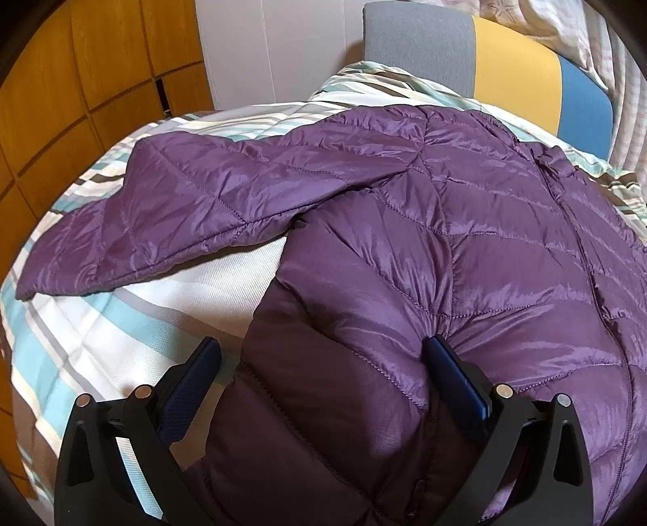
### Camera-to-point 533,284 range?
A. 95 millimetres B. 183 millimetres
A

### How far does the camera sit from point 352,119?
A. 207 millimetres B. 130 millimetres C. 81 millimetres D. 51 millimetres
A

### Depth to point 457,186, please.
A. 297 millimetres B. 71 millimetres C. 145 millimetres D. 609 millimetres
C

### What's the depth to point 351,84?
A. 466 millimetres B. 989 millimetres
A

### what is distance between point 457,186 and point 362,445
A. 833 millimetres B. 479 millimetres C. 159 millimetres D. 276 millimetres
C

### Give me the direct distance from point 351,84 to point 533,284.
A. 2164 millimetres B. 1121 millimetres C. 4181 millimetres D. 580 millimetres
D

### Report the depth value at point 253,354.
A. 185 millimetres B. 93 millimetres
B

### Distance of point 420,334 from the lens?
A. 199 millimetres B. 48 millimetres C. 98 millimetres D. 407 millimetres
C

